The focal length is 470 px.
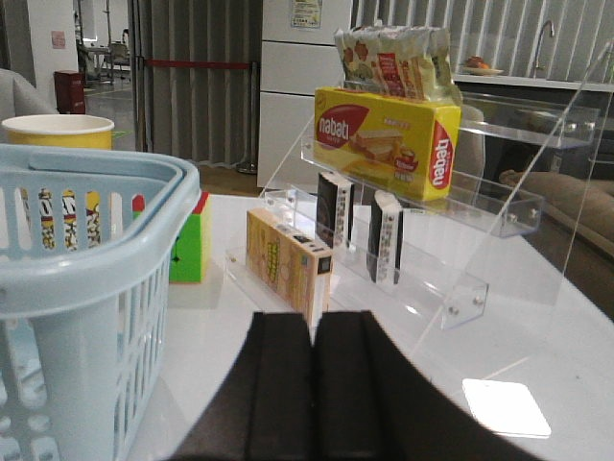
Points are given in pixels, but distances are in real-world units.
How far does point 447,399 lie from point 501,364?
1.441 ft

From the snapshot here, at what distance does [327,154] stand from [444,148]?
163 millimetres

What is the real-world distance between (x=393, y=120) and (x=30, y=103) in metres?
1.51

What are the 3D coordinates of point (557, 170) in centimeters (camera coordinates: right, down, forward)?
(21.5, -4.1, 40.3)

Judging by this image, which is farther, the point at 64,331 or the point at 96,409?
the point at 96,409

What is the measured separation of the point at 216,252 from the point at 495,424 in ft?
1.36

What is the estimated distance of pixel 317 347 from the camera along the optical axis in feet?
0.34

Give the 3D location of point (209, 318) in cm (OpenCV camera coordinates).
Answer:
(-10.2, 10.7, 51.2)

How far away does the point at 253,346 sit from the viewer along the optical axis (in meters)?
0.10

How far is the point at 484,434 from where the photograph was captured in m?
0.07

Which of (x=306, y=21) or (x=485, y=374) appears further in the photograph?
(x=306, y=21)

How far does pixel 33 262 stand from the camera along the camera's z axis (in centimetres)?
20.1

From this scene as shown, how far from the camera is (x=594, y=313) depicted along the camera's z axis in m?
0.58

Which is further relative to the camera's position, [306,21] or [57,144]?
[306,21]

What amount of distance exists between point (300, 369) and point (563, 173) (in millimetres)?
394

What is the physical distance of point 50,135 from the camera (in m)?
0.51

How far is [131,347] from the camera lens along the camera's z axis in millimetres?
295

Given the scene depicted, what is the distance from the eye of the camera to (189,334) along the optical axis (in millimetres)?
483

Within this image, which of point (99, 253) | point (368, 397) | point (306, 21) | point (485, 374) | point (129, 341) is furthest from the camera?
point (306, 21)

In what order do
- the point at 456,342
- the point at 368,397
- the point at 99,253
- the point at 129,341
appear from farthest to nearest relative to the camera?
the point at 456,342 > the point at 129,341 > the point at 99,253 > the point at 368,397

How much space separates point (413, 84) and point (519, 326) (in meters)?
0.28

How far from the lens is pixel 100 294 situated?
213 millimetres

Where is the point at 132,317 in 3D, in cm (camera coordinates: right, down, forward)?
(-10.5, 6.0, 29.2)
